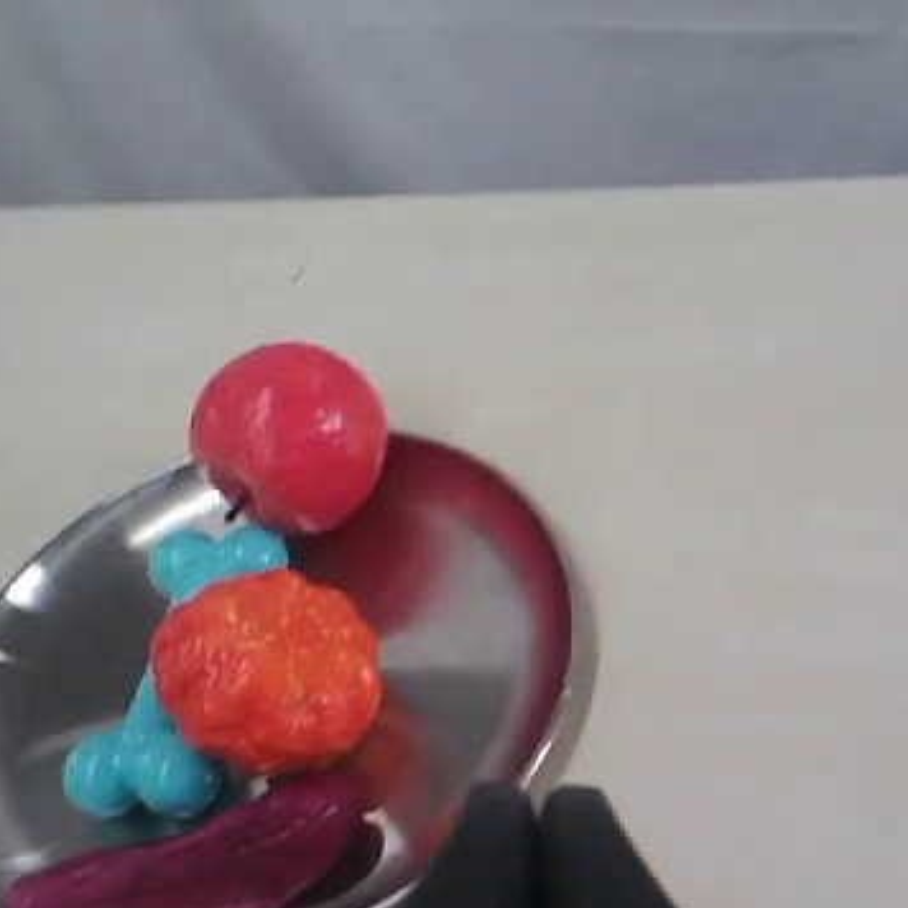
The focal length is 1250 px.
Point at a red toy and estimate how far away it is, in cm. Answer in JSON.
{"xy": [286, 432], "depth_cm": 49.7}
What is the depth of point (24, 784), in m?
0.491
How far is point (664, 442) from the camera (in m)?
0.548
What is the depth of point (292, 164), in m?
1.077
